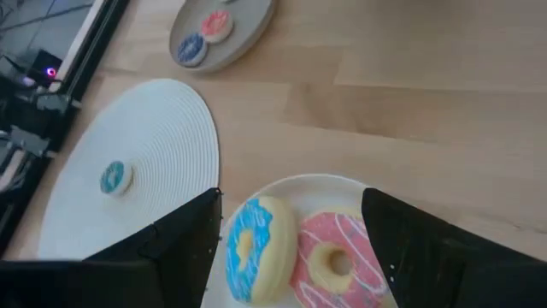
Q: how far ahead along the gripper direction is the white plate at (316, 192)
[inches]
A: 4.5
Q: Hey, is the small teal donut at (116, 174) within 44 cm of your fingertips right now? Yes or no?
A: yes
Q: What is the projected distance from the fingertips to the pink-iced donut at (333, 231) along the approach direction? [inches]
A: 2.9
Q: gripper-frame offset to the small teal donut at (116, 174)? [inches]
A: 8.9 left / 4.1 down / 9.7 forward
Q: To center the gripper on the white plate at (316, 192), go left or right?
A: right
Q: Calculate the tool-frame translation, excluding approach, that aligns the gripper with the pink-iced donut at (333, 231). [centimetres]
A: 3.3 right / 6.8 down
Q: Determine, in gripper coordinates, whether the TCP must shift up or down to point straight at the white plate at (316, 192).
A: down
